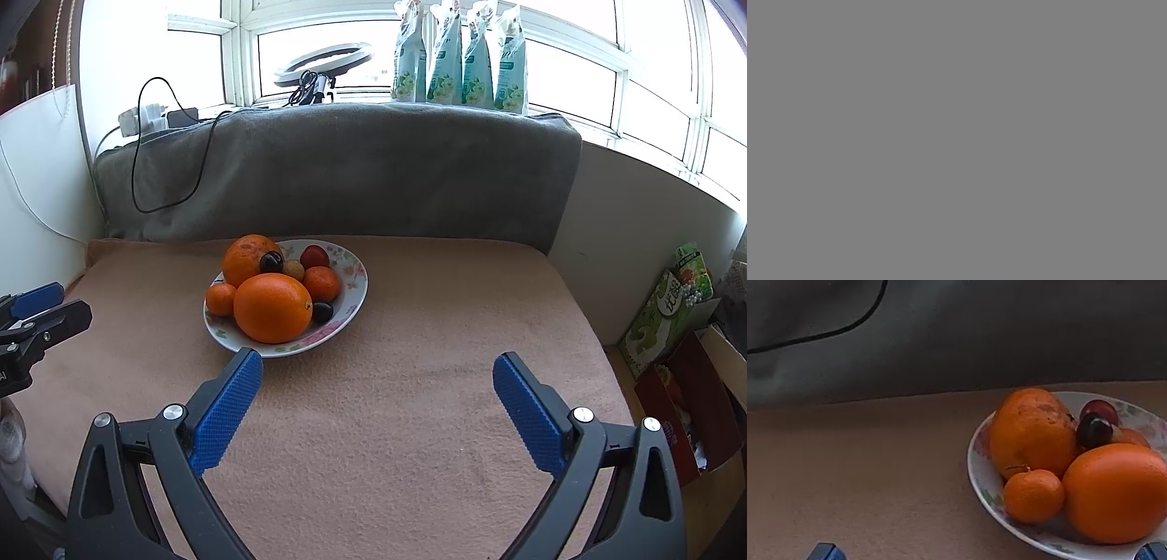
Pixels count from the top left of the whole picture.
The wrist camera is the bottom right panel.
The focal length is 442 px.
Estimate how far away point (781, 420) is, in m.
0.36
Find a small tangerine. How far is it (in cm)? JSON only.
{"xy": [1034, 496], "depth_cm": 25.7}
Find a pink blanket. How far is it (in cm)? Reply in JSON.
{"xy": [855, 528], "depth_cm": 28.7}
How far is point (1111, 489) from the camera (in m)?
0.26
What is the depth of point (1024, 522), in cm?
26.3
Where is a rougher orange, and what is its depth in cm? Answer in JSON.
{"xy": [1032, 430], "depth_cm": 28.3}
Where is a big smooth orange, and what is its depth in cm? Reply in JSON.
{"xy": [1119, 492], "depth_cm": 25.4}
